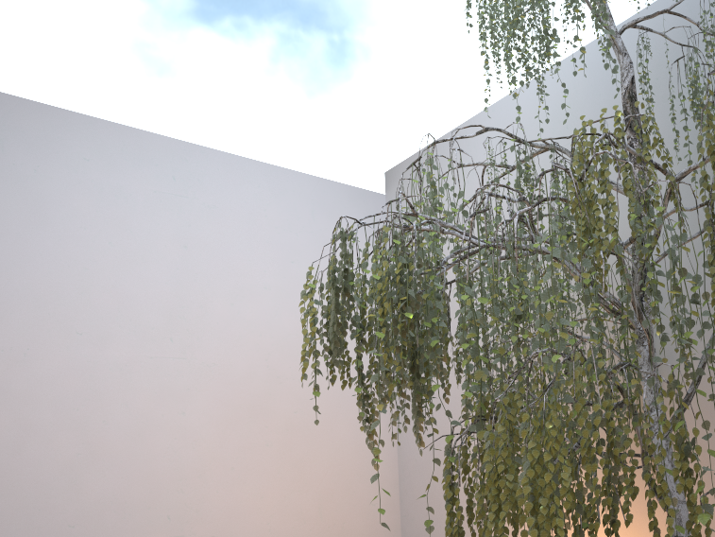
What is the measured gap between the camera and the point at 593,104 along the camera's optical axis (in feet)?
13.0

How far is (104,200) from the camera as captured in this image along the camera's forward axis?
4424mm

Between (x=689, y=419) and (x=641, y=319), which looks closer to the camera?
(x=641, y=319)

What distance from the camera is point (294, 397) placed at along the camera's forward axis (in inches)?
182

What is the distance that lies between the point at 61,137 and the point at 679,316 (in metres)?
3.46

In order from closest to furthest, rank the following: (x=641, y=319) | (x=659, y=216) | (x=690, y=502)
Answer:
(x=690, y=502) < (x=659, y=216) < (x=641, y=319)

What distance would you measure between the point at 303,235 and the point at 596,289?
10.4 ft

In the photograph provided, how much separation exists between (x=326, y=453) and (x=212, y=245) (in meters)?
1.29

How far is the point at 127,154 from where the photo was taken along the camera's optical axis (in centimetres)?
456

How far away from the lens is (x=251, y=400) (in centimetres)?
449

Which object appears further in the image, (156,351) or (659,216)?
(156,351)

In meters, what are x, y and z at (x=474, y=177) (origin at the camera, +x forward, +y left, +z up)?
(4.67, -0.65, 0.53)

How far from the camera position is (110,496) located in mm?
3989

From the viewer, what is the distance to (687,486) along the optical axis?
1.67 metres

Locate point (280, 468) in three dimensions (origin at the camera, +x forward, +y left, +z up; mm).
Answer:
(4449, 397, -1074)

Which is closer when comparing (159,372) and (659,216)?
(659,216)

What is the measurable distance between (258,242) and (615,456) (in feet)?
11.1

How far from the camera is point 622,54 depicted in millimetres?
3048

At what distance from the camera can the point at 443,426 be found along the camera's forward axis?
454cm

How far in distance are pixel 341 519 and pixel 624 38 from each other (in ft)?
9.73

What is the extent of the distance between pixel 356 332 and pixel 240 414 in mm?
2015

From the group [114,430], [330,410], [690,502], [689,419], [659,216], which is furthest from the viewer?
[330,410]

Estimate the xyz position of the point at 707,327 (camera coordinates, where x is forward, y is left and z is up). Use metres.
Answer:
(1.80, -0.84, -0.13)
